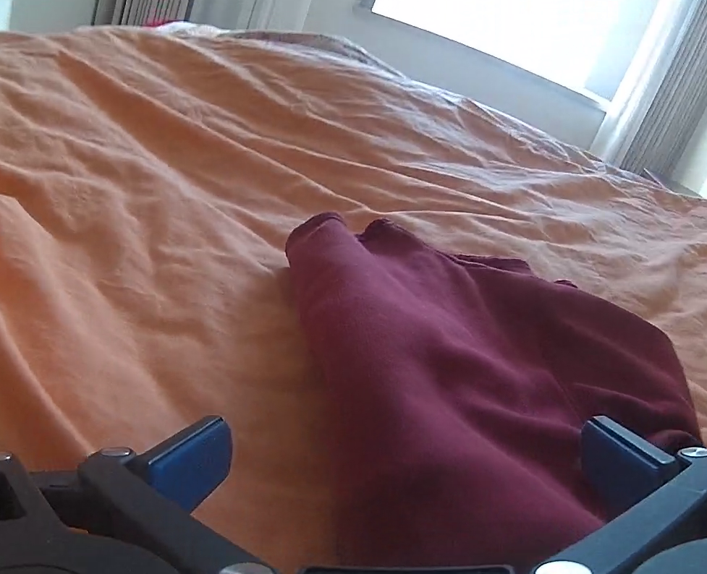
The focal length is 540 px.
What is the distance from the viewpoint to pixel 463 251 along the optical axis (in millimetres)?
445

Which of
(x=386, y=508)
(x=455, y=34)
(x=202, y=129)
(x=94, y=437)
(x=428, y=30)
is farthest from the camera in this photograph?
(x=455, y=34)

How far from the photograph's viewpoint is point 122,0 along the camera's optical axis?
231.8 cm

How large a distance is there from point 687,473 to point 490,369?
18.5cm

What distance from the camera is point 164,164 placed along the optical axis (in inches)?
16.34

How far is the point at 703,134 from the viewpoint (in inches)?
93.52

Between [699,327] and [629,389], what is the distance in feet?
0.983

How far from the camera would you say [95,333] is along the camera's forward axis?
0.784 ft

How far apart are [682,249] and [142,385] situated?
28.15 inches

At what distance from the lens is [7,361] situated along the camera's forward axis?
0.178 meters

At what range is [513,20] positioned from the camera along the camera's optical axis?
285.6 cm

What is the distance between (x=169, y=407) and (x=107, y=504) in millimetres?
151

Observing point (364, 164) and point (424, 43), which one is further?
point (424, 43)

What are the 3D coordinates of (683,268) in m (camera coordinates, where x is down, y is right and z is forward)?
(-0.025, 0.434, 0.622)

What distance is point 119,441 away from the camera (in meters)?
0.189

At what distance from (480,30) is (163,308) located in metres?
3.117

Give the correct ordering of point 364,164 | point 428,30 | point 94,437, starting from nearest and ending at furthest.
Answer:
point 94,437 → point 364,164 → point 428,30

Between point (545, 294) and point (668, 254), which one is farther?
point (668, 254)

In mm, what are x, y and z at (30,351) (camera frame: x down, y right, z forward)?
(27, -140, 203)

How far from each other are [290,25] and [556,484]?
8.653 feet

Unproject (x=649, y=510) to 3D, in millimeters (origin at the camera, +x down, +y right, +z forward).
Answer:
(36, 46, 71)

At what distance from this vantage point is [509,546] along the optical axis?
158 millimetres

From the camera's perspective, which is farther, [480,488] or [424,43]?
[424,43]
